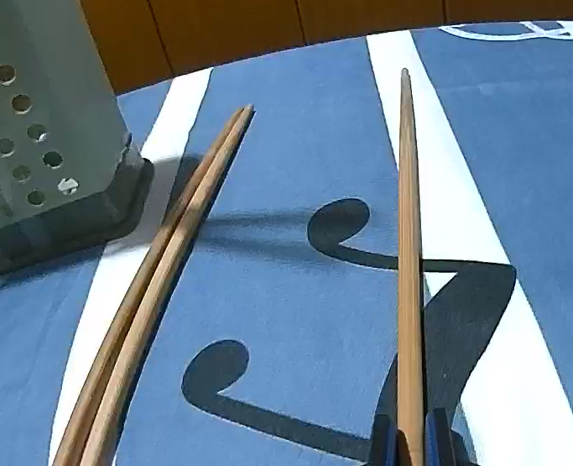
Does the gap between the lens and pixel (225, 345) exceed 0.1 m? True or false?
true
